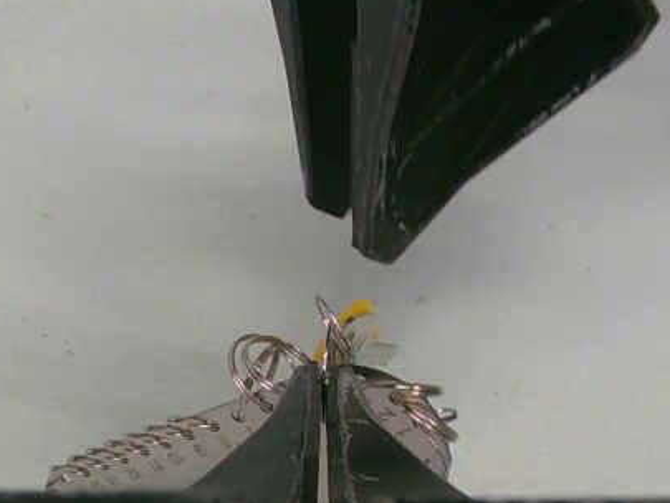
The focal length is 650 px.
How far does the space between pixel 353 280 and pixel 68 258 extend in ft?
0.45

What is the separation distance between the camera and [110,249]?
30.7 centimetres

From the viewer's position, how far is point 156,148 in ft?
1.09

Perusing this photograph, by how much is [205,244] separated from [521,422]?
159 millimetres

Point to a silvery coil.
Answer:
(136,452)

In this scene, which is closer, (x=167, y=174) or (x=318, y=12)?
(x=318, y=12)

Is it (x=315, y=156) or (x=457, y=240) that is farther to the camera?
(x=457, y=240)

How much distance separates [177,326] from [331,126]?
5.87 inches

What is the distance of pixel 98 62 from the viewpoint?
1.208 ft

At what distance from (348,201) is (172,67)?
216 millimetres

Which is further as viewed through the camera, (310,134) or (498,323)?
(498,323)

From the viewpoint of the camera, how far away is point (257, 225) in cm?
30.1

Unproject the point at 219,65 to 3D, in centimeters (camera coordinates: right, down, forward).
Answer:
(-6.2, -9.9, 35.3)

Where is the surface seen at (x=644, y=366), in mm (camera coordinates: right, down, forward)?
(119, 44, 245)

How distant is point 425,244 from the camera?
0.931 ft

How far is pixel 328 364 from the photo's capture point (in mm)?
147

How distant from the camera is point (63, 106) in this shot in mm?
356

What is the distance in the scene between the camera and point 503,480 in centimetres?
23.2
